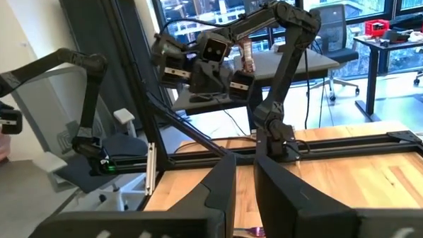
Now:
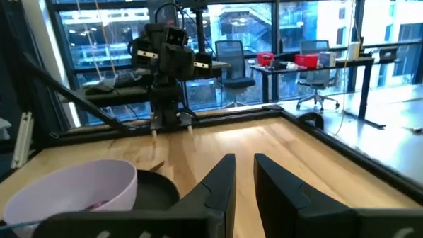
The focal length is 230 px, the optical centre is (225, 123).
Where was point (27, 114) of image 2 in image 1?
[152, 144]
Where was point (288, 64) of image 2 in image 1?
[412, 34]
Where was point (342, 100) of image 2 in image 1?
out of view
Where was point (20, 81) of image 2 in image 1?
[146, 117]
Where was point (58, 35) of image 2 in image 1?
[159, 21]
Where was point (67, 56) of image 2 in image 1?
hidden
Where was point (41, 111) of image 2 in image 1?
[161, 141]
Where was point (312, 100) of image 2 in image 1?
out of view
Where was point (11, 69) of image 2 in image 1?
[139, 108]
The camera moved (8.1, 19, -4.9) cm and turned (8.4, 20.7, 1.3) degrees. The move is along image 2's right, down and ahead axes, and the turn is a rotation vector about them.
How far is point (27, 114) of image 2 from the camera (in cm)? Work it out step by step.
In image 1: (152, 144)
Lens distortion: small
Corrected for the turn = (152, 144) rotated by (-8.4, -20.7, -1.3) degrees = (40, 191)
Disparity in y = 191 - 114 = 77 px
Pixels from centre = 191 - 123 = 68 px
Depth = (focal length · move down - pixels from centre · move ahead) / disparity = (230 · 19 - 68 · (-4.9)) / 77 = (4370 - (-333.2)) / 77 = 4703.2 / 77 = 61.1 cm
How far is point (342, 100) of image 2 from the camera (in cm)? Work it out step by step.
In image 1: out of view, so can't triangulate
Depth by eye ≈ 378.8 cm
